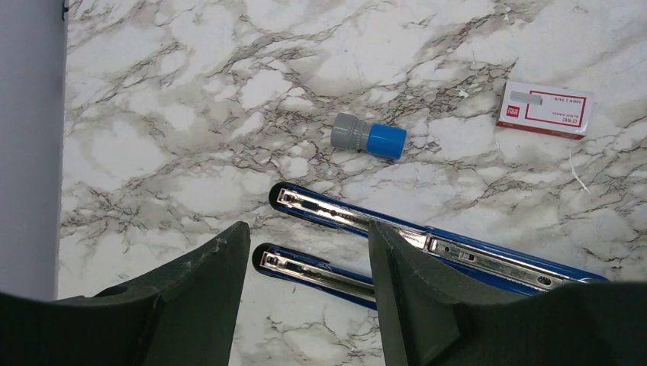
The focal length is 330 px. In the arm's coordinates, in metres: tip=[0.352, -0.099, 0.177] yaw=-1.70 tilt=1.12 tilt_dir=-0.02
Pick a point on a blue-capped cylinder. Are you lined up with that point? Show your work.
Blue-capped cylinder: pixel (358, 135)
Where the gripper would land if lowered vertically: (355, 248)
Error right in the image ≈ 0.010 m
Error up in the image ≈ 0.096 m
Image right, in the arm's axes = (cos(yaw), sin(yaw)) = (cos(-1.70), sin(-1.70)) = (-0.129, -0.992)
Image up, in the arm's axes = (-sin(yaw), cos(yaw)) = (0.992, -0.129)
Move = error right * image right + error up * image up = 0.010 * (-0.129, -0.992) + 0.096 * (0.992, -0.129) = (0.094, -0.022) m
Target = tip + move = (0.352, -0.099) + (0.094, -0.022) = (0.446, -0.121) m
Length of the move = sqrt(0.094^2 + (-0.022)^2) = 0.097 m
Lined up (within 0.02 m)? 0.097 >= 0.02, so no
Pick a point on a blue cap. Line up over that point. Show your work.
Blue cap: pixel (387, 137)
Where the gripper would land if lowered vertically: (355, 248)
Error right in the image ≈ 0.034 m
Error up in the image ≈ 0.092 m
Image right, in the arm's axes = (cos(yaw), sin(yaw)) = (cos(-1.70), sin(-1.70)) = (-0.129, -0.992)
Image up, in the arm's axes = (-sin(yaw), cos(yaw)) = (0.992, -0.129)
Move = error right * image right + error up * image up = 0.034 * (-0.129, -0.992) + 0.092 * (0.992, -0.129) = (0.087, -0.046) m
Target = tip + move = (0.352, -0.099) + (0.087, -0.046) = (0.439, -0.145) m
Length of the move = sqrt(0.087^2 + (-0.046)^2) = 0.098 m
Lined up before the move (within 0.02 m)? 0.098 >= 0.02, so no
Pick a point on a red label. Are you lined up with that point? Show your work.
Red label: pixel (513, 110)
Where the gripper would land if lowered vertically: (355, 248)
Error right in the image ≈ 0.144 m
Error up in the image ≈ 0.113 m
Image right, in the arm's axes = (cos(yaw), sin(yaw)) = (cos(-1.70), sin(-1.70)) = (-0.129, -0.992)
Image up, in the arm's axes = (-sin(yaw), cos(yaw)) = (0.992, -0.129)
Move = error right * image right + error up * image up = 0.144 * (-0.129, -0.992) + 0.113 * (0.992, -0.129) = (0.094, -0.157) m
Target = tip + move = (0.352, -0.099) + (0.094, -0.157) = (0.446, -0.256) m
Length of the move = sqrt(0.094^2 + (-0.157)^2) = 0.183 m
Lined up (within 0.02 m)? 0.183 >= 0.02, so no
